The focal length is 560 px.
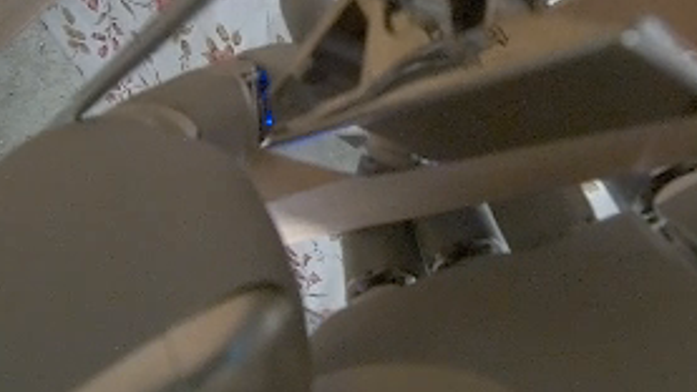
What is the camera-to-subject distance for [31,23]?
0.91 meters

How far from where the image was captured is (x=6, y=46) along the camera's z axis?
0.94 m

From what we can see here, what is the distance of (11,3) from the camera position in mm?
731

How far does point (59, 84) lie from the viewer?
3.191ft

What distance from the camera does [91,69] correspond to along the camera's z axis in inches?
36.28

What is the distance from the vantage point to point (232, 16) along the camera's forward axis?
0.73 m
